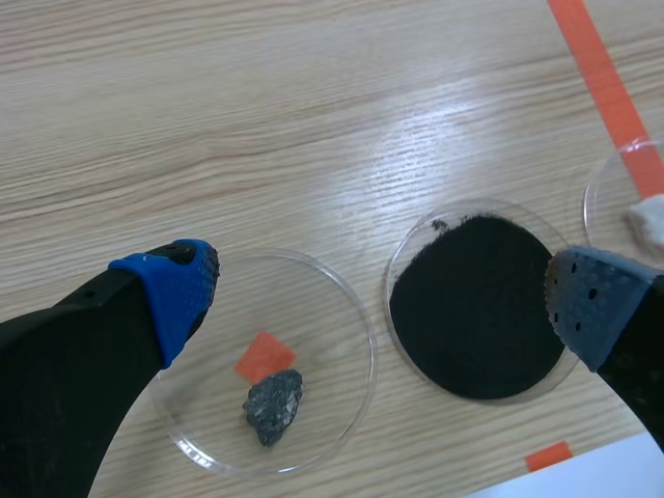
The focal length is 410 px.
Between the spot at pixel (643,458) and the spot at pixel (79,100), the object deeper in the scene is the spot at pixel (79,100).
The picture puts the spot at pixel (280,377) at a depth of 17 cm.
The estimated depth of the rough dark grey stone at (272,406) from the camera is 17 cm.
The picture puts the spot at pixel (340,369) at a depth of 18 cm.
